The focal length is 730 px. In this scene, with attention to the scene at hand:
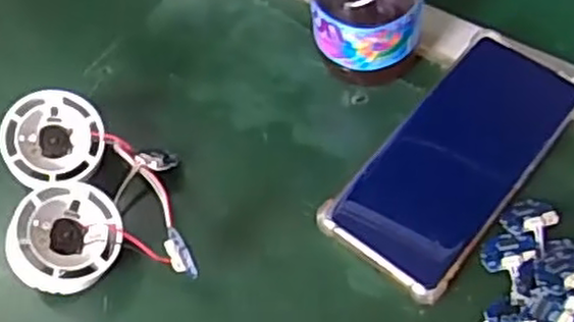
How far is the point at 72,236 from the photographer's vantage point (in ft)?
1.265

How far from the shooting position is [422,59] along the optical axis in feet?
1.505

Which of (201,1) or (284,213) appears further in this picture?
(201,1)

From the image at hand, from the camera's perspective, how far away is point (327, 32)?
16.42 inches

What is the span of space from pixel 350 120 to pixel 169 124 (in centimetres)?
11.0

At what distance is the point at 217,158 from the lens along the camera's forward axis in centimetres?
43.3

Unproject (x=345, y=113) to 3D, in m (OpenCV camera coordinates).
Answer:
(0.035, -0.029, 0.445)

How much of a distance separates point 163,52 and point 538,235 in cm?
25.7

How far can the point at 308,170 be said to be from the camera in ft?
1.393

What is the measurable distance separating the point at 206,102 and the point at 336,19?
10.0cm

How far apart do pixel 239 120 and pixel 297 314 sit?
0.129 m

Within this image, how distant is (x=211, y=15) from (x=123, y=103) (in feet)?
0.279

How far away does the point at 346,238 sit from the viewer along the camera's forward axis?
0.393m

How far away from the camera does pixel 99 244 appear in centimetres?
38.6

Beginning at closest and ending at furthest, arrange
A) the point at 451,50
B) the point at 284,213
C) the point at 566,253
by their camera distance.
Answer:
the point at 566,253
the point at 284,213
the point at 451,50

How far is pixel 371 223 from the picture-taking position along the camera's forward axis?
39.8cm

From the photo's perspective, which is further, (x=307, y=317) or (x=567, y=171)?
(x=567, y=171)

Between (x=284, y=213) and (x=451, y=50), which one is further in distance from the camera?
(x=451, y=50)

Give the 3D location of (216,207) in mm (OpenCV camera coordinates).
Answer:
(-40, 26, 419)

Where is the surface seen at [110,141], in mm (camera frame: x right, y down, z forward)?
(-101, -11, 423)

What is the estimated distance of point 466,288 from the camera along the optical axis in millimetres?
382

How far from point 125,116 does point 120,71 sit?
0.122 feet

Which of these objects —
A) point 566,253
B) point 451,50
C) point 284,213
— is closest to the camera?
point 566,253
